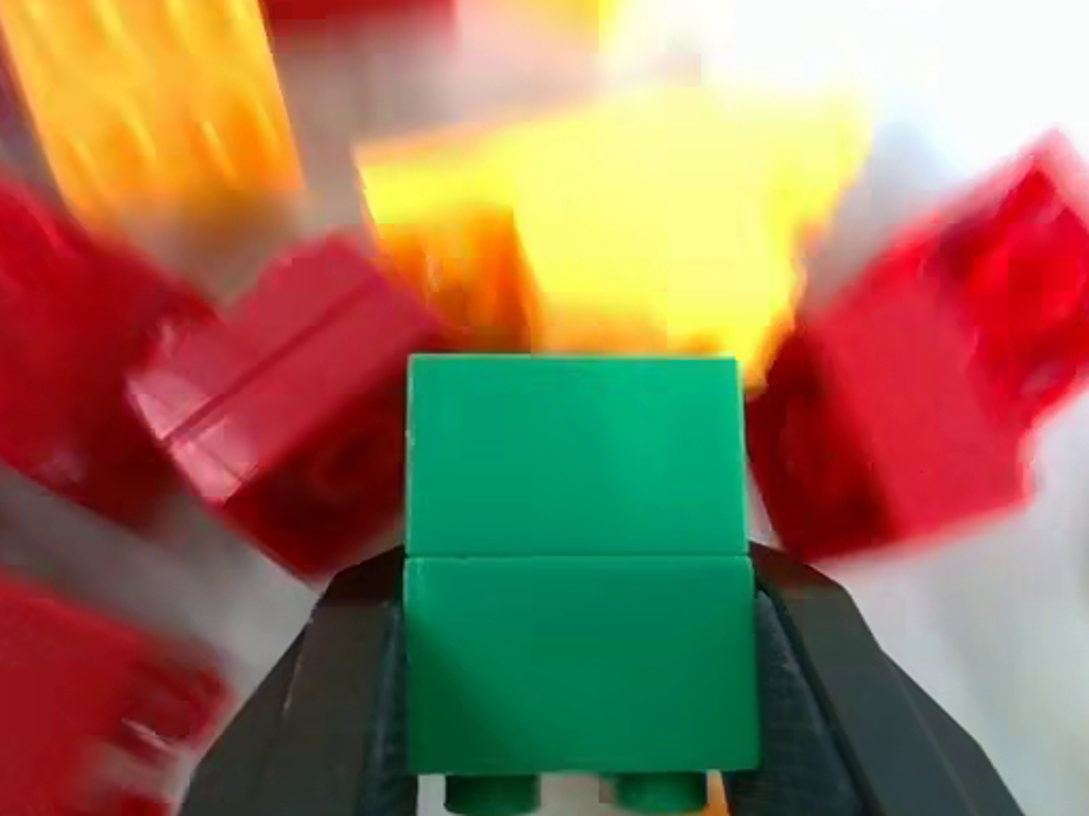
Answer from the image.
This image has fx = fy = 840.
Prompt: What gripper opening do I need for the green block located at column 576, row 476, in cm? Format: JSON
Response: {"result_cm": 2.0}

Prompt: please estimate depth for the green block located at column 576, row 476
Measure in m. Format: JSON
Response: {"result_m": 0.080}

